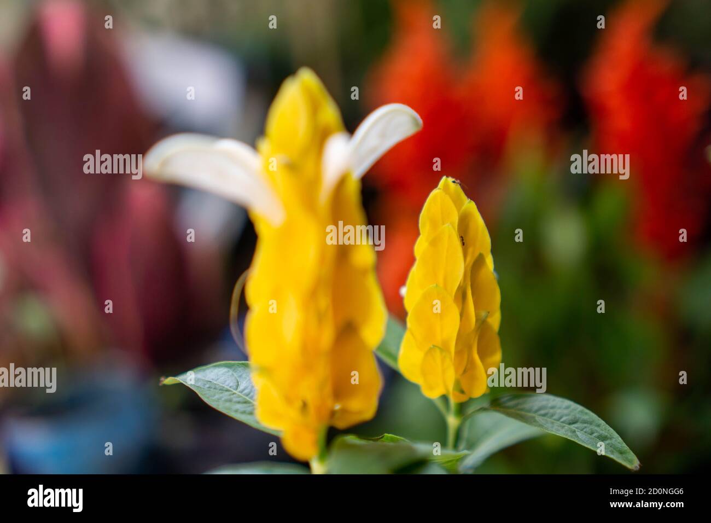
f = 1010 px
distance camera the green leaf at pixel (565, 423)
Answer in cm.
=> roughly 29.1 centimeters
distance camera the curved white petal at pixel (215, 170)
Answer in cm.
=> roughly 27.2 centimeters
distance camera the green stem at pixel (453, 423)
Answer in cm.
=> roughly 31.2 centimeters
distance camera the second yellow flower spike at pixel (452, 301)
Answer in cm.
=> roughly 28.3 centimeters
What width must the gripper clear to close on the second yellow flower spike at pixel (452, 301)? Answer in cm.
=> roughly 2.7 centimeters
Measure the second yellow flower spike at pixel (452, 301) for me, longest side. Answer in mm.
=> roughly 62 millimeters
